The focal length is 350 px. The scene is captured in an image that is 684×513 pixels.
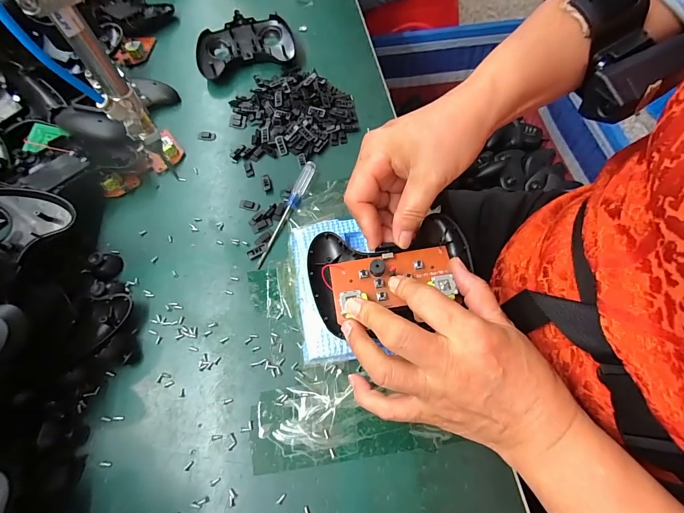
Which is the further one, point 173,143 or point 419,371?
point 173,143

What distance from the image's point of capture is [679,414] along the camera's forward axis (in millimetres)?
184

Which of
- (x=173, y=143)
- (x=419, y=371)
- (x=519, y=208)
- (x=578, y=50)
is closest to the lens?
(x=419, y=371)

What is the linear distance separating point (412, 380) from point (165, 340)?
0.206 m

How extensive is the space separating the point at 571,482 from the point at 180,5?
0.705 m

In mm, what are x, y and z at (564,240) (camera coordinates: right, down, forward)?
(189, -14, 293)

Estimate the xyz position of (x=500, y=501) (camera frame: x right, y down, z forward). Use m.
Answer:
(0.100, 0.154, 0.217)

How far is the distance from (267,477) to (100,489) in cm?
12.1

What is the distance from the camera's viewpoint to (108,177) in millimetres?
351

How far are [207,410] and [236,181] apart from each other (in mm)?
217

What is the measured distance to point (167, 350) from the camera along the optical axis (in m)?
0.284

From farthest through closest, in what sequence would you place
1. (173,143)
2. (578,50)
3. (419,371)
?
(173,143) > (578,50) > (419,371)

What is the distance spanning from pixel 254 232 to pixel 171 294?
91 millimetres

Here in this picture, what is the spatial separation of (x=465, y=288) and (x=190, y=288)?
0.231 m

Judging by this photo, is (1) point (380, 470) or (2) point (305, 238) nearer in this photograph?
(1) point (380, 470)

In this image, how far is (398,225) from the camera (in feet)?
0.835

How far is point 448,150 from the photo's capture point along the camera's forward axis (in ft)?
0.743

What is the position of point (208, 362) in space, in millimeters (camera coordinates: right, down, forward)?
(-107, 85, 277)

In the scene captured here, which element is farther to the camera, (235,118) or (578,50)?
(235,118)

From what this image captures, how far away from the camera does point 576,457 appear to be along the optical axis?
0.193 m

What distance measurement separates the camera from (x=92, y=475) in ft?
0.817

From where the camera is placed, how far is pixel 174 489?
0.786 ft

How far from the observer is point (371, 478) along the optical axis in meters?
0.235
